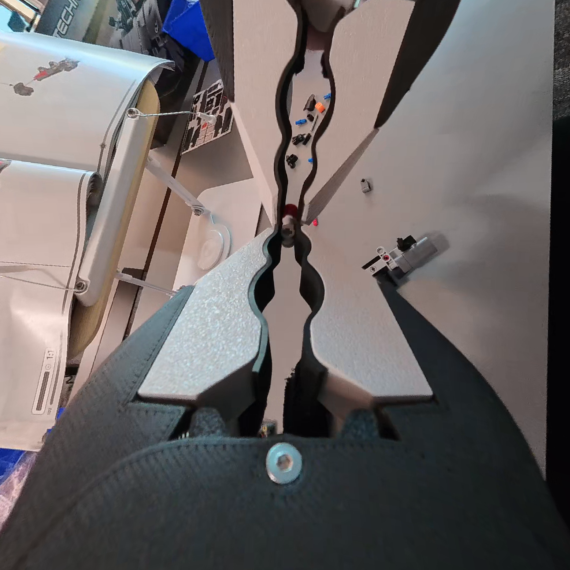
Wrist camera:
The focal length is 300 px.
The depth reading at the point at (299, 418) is 0.289 metres.
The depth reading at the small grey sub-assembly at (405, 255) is 0.249 metres.
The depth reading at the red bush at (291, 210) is 0.151 metres.
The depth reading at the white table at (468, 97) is 0.263 metres.
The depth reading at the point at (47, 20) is 0.459 metres.
